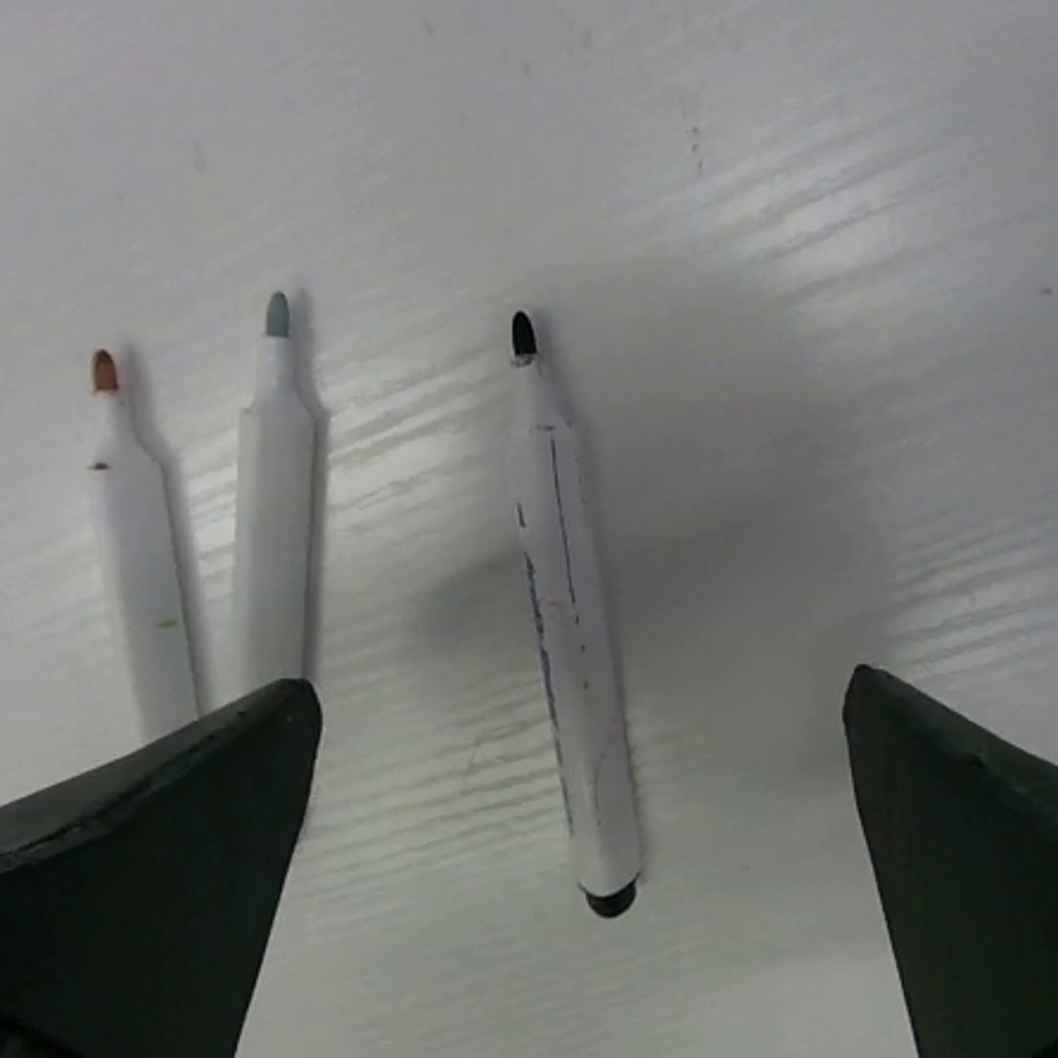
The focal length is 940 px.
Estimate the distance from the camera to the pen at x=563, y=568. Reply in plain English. The pen at x=563, y=568 has a depth from the camera of 0.170 metres.
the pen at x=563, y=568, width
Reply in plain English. The pen at x=563, y=568 is approximately 0.013 metres in width.
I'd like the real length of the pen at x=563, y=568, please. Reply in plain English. The real-world length of the pen at x=563, y=568 comes to approximately 0.115 metres.
